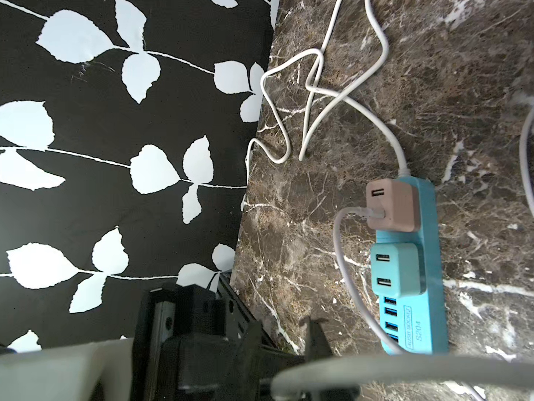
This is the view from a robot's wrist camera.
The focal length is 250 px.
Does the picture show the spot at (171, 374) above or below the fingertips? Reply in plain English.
In the picture, the spot at (171, 374) is below the fingertips.
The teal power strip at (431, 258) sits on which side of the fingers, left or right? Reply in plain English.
From what I can see, right.
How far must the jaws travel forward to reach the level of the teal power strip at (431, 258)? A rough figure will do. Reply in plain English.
114 millimeters from the fingertips.
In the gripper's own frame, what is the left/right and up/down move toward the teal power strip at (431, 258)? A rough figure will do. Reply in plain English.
It's 137 millimeters right and 68 millimeters down in the gripper's frame.
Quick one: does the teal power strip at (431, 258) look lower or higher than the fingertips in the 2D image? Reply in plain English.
The teal power strip at (431, 258) is higher in the 2D image.
